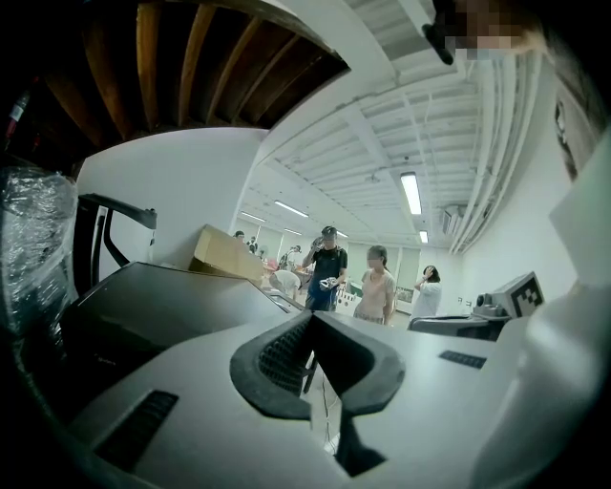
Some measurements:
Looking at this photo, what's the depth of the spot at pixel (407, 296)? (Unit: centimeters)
476.5 cm.
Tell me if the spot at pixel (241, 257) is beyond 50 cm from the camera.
Yes.
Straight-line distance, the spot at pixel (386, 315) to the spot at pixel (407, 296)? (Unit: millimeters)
4885 mm.
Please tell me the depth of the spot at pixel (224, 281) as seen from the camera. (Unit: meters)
0.627 m.
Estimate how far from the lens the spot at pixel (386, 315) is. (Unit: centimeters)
123.6 cm.
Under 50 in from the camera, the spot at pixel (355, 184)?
No.
